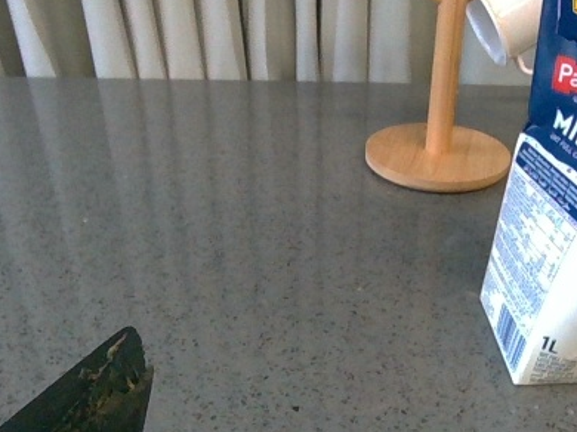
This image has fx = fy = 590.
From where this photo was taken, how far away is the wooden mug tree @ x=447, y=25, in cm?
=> 46.3 cm.
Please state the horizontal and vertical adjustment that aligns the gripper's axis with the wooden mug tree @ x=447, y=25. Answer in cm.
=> Right: 8.5 cm; down: 3.5 cm.
